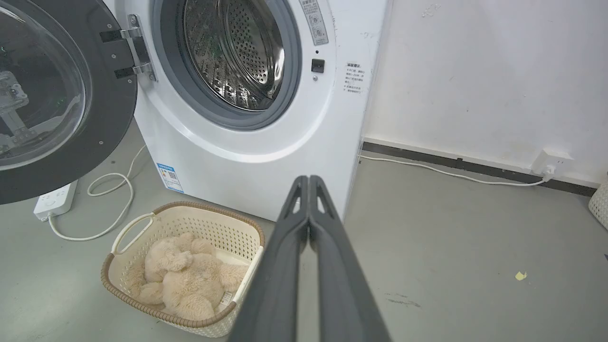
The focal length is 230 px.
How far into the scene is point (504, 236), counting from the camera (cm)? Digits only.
69.5
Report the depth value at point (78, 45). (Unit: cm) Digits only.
40.6
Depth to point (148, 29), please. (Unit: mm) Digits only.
477
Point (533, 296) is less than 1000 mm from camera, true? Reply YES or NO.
YES
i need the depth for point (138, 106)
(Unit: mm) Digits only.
594
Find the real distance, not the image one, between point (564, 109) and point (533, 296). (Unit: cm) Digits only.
60.6
